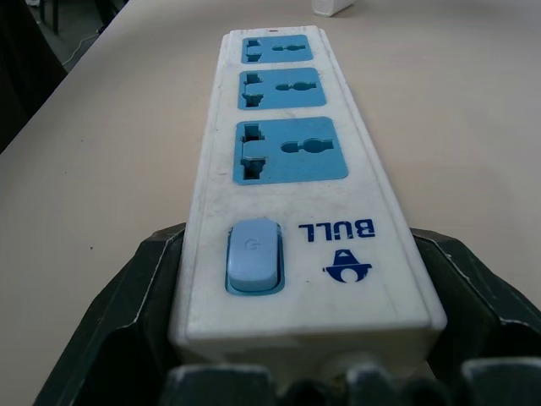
Q: how far away is the surface at [277, 307] from the camera in this shot
A: 6.4 centimetres
Q: How far from the camera would you say the surface at [318, 227] is?
A: 7.5 centimetres
Q: the camera and the surface at [162, 266] less than 4 centimetres apart? True or false?
A: False
Q: The surface at [255, 216] and the surface at [222, 114]: which of them is farther from the lens?
A: The surface at [222, 114]
Q: In this picture, how far from the camera is the surface at [348, 187]?
A: 8.4 centimetres
Q: How far off is the surface at [13, 148] from whoever took this picture?
A: 16.8 centimetres
Q: How far is the surface at [13, 148] away from the surface at [162, 266]?
A: 15.4 centimetres
